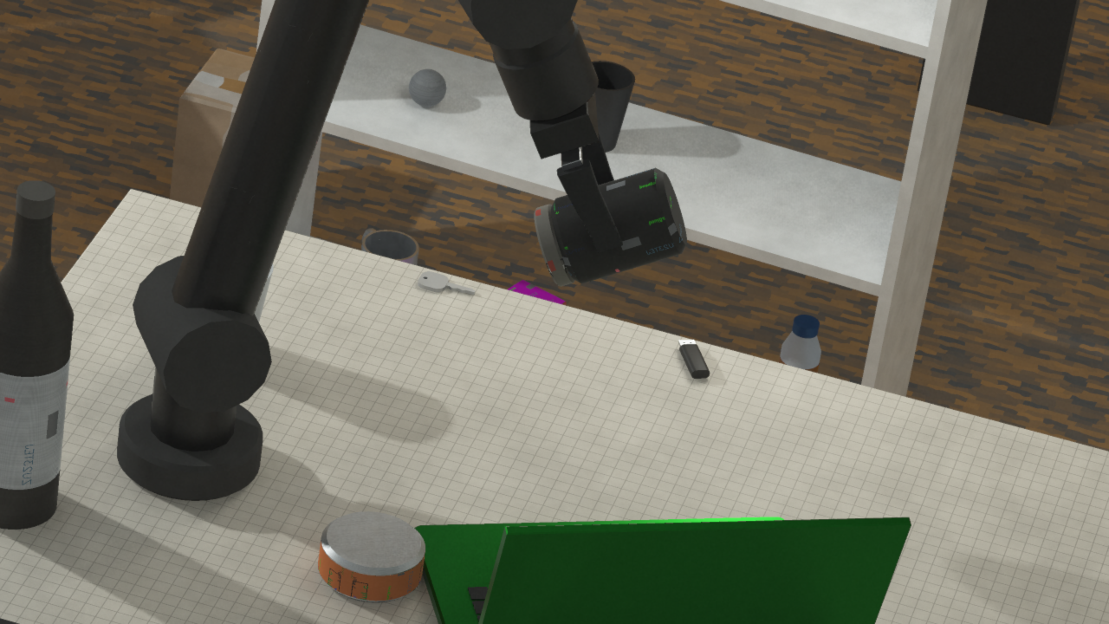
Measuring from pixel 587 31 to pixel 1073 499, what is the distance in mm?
2240

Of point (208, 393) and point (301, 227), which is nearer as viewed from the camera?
point (208, 393)

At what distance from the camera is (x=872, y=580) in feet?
12.217

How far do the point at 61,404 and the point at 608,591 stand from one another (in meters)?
0.482

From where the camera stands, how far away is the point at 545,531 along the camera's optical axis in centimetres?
360.6

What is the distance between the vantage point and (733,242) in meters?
5.235

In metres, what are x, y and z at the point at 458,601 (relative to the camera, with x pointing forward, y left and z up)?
(3.835, 0.077, -0.234)

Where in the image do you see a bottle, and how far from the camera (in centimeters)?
[32, 365], 377.3 centimeters

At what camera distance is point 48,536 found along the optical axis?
3.857 m

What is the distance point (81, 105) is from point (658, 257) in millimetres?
2076

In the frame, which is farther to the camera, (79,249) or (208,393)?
(79,249)

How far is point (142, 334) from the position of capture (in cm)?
391.2

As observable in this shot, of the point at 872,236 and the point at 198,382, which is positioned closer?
the point at 198,382

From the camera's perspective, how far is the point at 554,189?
528.0 cm

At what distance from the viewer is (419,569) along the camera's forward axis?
3.849 metres

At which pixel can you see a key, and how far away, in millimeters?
[440,283], 4244 millimeters

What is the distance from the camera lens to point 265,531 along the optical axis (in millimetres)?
3902

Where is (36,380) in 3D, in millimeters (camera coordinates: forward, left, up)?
(3783, 412, -54)

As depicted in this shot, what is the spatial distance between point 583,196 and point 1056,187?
2.254 m
